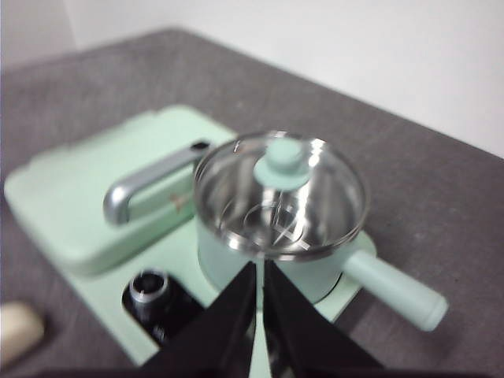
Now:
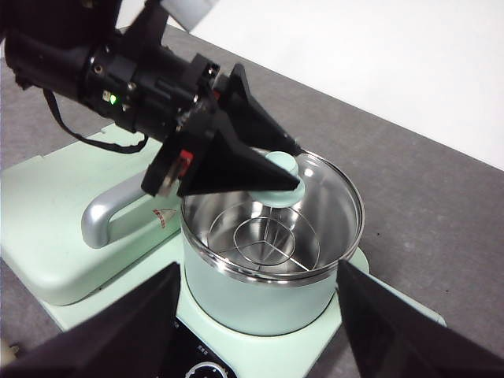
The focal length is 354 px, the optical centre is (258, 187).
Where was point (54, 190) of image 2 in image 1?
[79, 175]
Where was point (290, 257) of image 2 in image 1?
[298, 240]
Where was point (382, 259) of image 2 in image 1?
[392, 249]
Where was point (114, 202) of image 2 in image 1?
[133, 185]
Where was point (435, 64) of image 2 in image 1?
[449, 59]
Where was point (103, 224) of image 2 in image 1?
[123, 205]
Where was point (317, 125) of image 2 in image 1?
[331, 121]
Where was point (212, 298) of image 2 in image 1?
[223, 274]
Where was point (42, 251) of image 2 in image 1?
[67, 230]
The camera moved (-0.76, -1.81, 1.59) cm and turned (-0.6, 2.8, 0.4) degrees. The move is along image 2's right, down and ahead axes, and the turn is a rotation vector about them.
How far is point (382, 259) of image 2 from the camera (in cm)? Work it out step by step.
In image 1: (392, 249)
Lens distortion: small
Without the rotation = (392, 249) rotated by (0.6, -2.8, -0.4) degrees = (373, 243)
Parallax in y = 243 - 259 = -16 px
Pixels from centre = 243 - 187 = 56 px
Depth = (focal length * move down - pixels from centre * move ahead) / parallax = (354 * (-1.81) - 56 * 1.59) / (-16) = (-640.74 - 89.04) / (-16) = -729.78 / (-16) = 45.6 cm
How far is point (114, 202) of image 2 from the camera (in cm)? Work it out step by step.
In image 1: (133, 185)
Lens distortion: small
Without the rotation = (133, 185) rotated by (0.6, -2.8, -0.4) degrees = (113, 182)
Parallax in y = 182 - 202 = -20 px
Pixels from centre = 182 - 187 = -5 px
Depth = (focal length * move down - pixels from centre * move ahead) / parallax = (354 * (-1.81) - (-5) * 1.59) / (-20) = (-640.74 - (-7.95)) / (-20) = -632.79 / (-20) = 31.6 cm
